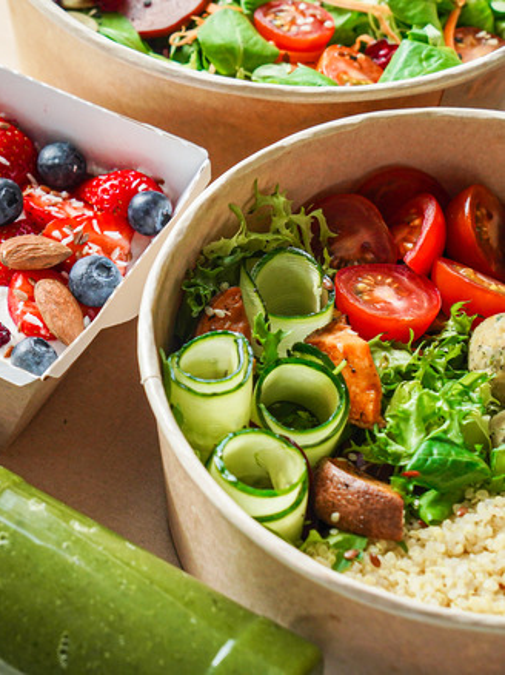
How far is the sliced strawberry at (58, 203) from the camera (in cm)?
86.5
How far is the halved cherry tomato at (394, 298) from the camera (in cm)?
80.6
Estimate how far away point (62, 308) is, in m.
0.834
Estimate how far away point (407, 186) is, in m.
0.825
